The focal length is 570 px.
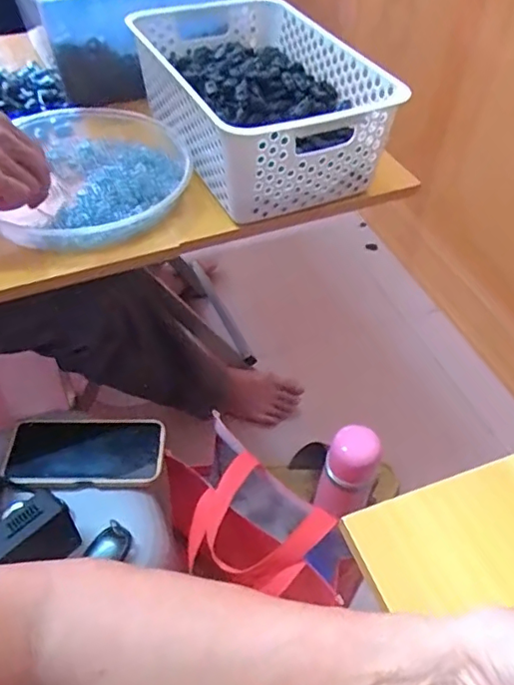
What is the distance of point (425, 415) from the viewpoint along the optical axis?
118.2 cm

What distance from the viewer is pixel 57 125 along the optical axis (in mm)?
672

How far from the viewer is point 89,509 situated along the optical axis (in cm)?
61.0

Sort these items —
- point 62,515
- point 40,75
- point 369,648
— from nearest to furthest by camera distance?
1. point 369,648
2. point 62,515
3. point 40,75

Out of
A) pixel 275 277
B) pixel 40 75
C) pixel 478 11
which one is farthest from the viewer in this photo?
pixel 275 277

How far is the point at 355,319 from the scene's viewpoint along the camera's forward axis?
1273 mm

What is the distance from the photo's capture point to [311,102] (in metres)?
0.629

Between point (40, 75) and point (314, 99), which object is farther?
point (40, 75)

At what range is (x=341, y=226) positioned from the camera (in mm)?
1350

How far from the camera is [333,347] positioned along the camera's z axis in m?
1.248

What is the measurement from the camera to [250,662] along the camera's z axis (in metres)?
0.267

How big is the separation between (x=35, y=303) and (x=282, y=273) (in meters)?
0.818

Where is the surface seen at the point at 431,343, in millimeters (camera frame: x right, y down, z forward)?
(361, 2, 1176)

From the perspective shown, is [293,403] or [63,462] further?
[293,403]

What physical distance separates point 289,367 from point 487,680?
3.234ft

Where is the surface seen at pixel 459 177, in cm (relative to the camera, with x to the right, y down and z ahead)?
(37.6, -30.5, 105.8)

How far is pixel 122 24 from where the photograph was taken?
26.37 inches

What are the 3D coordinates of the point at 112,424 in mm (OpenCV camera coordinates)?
(-164, 93, 648)

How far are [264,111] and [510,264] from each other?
0.586 meters

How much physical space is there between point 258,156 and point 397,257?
0.774 metres

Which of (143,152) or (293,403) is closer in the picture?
(143,152)

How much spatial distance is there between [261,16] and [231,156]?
0.299 metres

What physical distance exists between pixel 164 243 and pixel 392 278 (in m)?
0.815
